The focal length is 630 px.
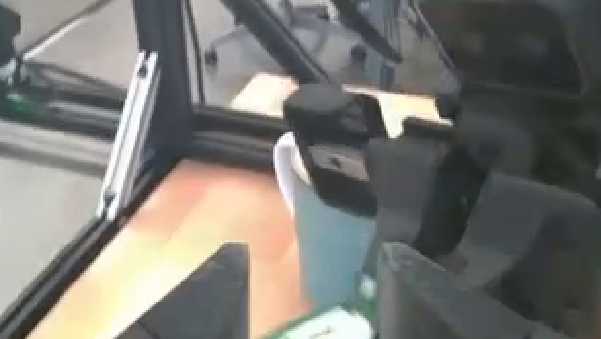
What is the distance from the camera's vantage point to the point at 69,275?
1.610 feet

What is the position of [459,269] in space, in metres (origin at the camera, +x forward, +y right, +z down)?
(0.187, 0.046, 0.029)

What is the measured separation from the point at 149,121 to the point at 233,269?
0.506 m

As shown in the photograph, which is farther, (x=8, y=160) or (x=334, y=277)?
(x=8, y=160)

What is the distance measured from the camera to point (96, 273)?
0.496 meters

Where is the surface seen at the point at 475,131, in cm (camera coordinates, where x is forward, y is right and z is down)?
(21.5, 5.7, -1.2)

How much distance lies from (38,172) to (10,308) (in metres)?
1.918

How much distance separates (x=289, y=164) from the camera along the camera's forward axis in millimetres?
439

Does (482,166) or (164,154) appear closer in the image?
(482,166)

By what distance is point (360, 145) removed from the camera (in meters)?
0.247

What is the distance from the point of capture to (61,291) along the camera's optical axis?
48.1cm

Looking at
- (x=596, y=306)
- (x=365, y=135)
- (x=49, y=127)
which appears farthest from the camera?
(x=49, y=127)

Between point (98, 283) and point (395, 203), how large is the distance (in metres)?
0.342

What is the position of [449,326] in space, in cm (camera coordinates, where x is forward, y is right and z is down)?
(7.7, 1.8, 1.9)

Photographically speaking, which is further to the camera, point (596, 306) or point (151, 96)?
point (151, 96)

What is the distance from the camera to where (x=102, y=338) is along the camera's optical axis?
44.0cm

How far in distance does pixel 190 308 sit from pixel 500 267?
0.125 m

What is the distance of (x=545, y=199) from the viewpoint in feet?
0.588

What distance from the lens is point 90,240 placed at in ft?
1.708

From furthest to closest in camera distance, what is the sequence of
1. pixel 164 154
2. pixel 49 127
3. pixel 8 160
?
pixel 8 160 > pixel 49 127 > pixel 164 154

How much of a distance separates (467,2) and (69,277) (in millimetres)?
405

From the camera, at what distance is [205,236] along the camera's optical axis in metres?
0.535

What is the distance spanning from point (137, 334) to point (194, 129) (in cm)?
57.5
